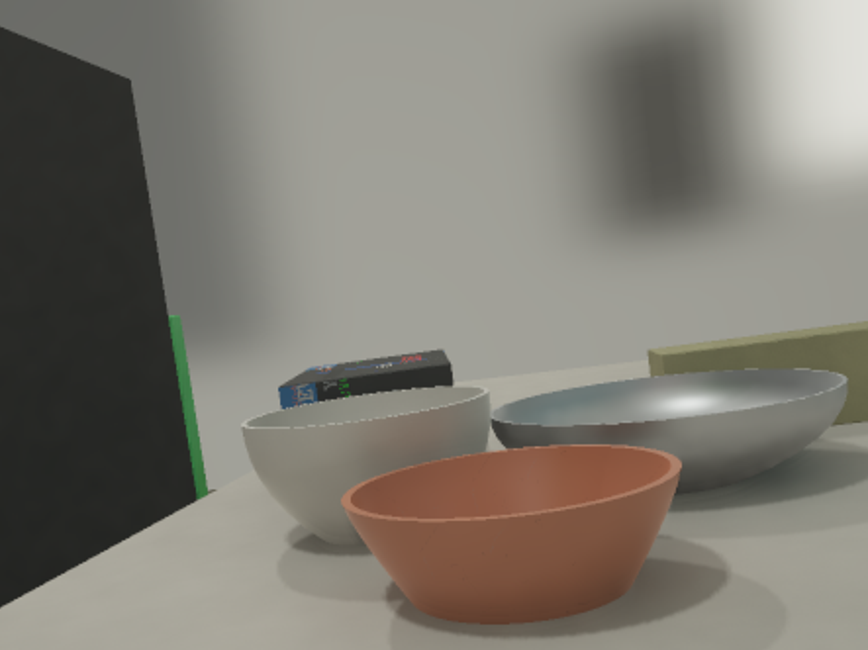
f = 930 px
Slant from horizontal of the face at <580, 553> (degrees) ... 63
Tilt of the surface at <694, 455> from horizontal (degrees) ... 51
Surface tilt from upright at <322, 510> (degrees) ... 33
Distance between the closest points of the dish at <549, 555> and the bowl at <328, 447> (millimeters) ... 9
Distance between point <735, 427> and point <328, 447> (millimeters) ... 186
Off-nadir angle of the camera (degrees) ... 89
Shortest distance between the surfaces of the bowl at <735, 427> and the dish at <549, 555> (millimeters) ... 31
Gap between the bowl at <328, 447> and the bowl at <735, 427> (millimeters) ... 7
